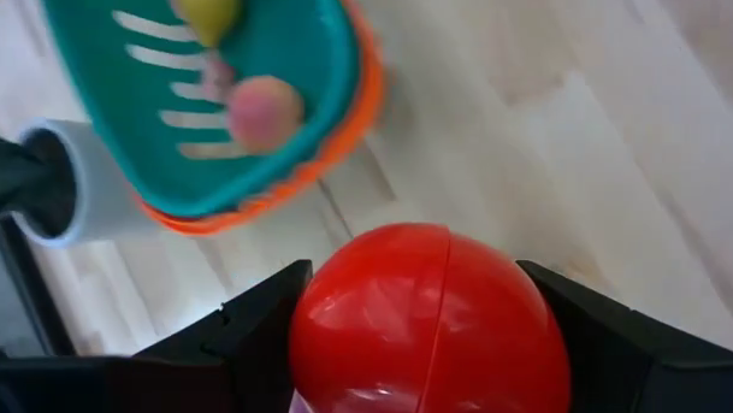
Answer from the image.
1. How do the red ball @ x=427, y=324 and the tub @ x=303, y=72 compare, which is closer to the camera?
Should be the red ball.
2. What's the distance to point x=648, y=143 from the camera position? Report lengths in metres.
I'd say 0.222 metres.
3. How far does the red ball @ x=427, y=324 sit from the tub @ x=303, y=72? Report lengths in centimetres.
Roughly 25.3 centimetres in a straight line.
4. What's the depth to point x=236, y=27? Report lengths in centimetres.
I'd estimate 30.0 centimetres.
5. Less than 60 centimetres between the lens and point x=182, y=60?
yes
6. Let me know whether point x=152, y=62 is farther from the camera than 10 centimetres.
yes
